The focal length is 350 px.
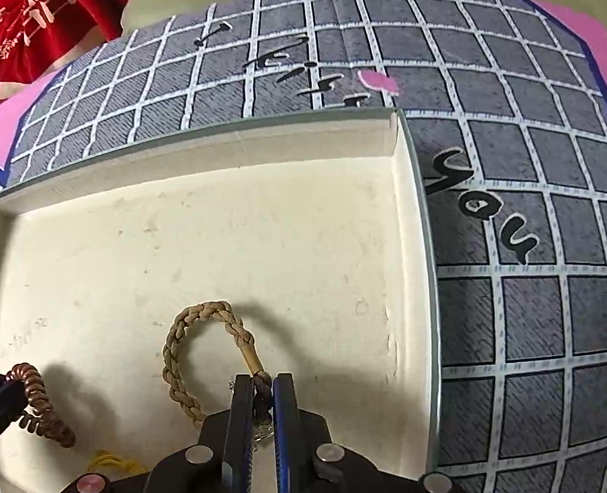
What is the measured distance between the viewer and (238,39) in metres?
0.22

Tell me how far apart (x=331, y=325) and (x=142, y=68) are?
9.43 inches

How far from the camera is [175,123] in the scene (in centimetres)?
20.1

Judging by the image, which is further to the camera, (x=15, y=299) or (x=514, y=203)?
(x=15, y=299)

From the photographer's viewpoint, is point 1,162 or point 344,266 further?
point 1,162

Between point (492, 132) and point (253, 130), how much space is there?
12.7 centimetres

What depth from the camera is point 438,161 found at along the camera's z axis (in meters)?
0.17

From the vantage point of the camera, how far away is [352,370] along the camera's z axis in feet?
0.46

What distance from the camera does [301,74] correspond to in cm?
19.6

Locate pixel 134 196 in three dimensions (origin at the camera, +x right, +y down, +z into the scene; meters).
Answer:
(-0.096, -0.032, 0.185)

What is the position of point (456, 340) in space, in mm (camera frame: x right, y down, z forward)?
(67, 38, 137)

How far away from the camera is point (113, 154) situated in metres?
0.16

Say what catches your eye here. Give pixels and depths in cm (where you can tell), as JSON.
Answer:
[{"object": "shallow cream tray", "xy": [406, 183], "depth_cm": 14.2}, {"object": "spiral hair tie", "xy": [39, 411]}, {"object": "tan braided bracelet", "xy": [184, 354]}]

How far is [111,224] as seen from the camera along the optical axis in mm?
182

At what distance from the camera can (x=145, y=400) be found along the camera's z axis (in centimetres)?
14.5

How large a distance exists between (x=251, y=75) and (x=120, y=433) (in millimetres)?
220

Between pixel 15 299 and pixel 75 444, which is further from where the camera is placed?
pixel 15 299

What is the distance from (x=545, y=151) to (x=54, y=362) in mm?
309
